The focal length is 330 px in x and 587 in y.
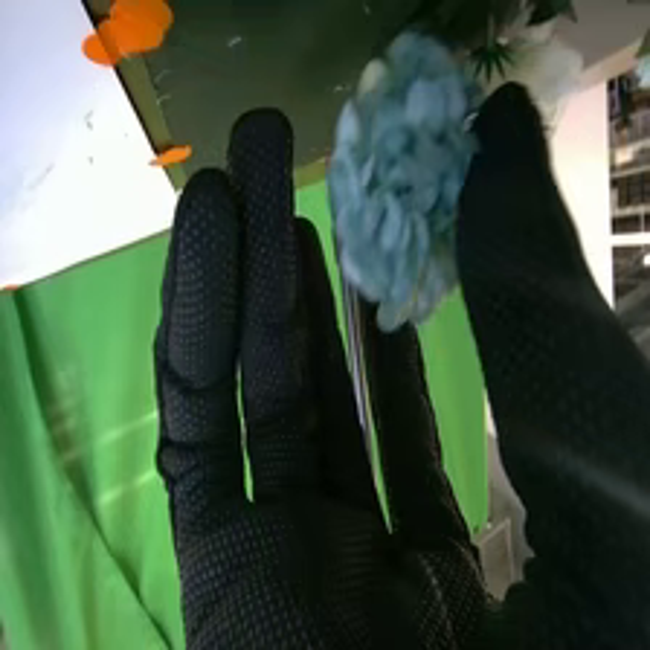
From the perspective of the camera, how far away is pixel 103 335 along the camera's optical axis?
1111mm

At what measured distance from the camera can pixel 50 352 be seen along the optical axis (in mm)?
1054

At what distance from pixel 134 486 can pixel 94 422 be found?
0.184m

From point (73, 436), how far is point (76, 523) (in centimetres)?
16.3

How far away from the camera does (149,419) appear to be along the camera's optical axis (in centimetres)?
118.0

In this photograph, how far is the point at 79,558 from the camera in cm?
109.0

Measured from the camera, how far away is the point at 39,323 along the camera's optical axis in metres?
1.041

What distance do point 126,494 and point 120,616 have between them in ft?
0.820

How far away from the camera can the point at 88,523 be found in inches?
43.21

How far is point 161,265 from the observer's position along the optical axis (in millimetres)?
1169

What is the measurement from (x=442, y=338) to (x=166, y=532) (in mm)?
1244

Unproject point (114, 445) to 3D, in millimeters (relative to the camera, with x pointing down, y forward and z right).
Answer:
(241, 1135, -745)

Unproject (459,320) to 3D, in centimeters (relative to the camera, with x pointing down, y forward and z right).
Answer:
(-0.5, 154.6, 62.2)

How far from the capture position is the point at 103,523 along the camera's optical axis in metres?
1.126
